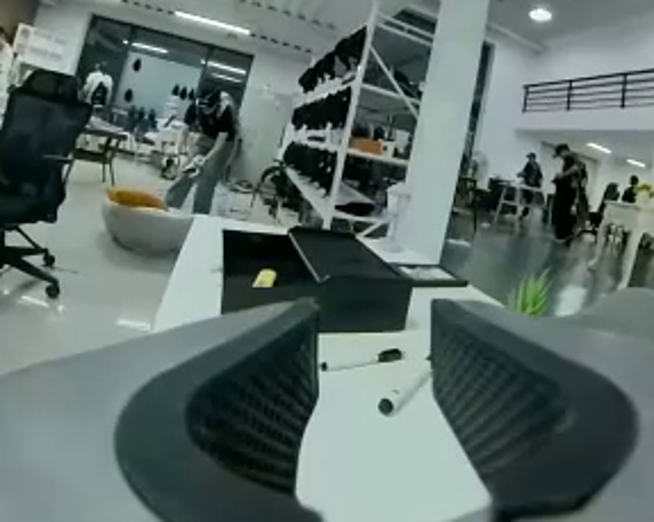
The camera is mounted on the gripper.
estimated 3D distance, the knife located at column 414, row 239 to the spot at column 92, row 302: Knife not found.
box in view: Yes.
